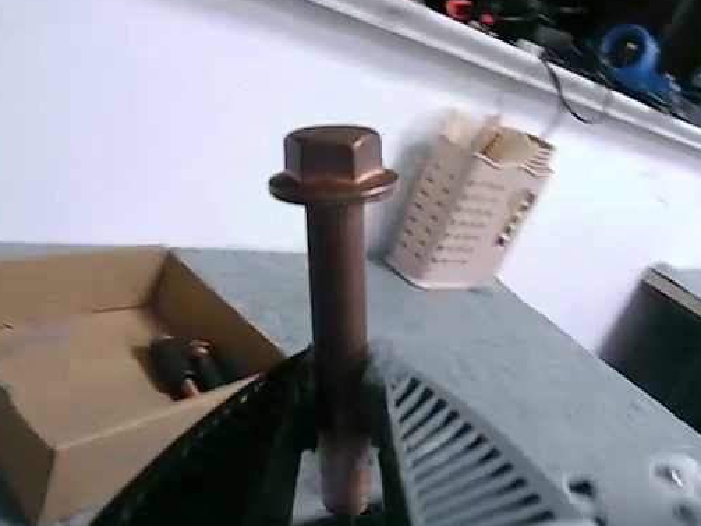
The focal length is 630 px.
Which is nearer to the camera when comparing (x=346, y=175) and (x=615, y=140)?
(x=346, y=175)

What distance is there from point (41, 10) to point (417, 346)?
0.410m

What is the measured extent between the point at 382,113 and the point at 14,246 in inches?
14.43

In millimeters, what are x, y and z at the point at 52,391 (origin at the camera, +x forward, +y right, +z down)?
(364, -171, 74)

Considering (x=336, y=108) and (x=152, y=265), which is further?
(x=336, y=108)

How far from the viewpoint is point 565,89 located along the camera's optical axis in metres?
0.766

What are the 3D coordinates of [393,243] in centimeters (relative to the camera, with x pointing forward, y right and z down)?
(76.0, 5.2, -2.4)

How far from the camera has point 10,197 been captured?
487 mm

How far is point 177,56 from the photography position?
51.1cm

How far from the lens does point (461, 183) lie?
0.685 m

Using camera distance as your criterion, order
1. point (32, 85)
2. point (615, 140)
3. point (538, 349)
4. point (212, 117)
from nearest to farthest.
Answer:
point (32, 85) → point (212, 117) → point (538, 349) → point (615, 140)

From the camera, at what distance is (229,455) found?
0.100 metres

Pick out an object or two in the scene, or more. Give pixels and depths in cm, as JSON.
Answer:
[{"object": "bolt", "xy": [335, 327], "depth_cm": 11.7}]

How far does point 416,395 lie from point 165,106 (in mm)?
469

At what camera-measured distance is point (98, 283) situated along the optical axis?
1.424ft

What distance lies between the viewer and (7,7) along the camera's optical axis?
1.406ft

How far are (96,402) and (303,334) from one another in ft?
0.658

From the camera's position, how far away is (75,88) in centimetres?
47.8
